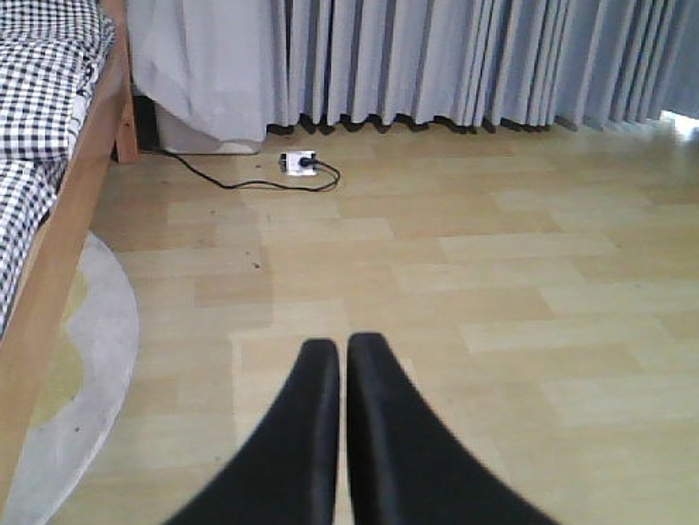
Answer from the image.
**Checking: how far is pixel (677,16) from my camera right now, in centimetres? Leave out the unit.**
246

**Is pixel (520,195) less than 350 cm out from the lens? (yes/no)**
yes

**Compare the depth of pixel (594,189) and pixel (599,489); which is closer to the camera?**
pixel (599,489)

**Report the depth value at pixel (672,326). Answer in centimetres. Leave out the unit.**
167

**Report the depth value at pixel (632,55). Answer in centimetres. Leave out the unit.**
249

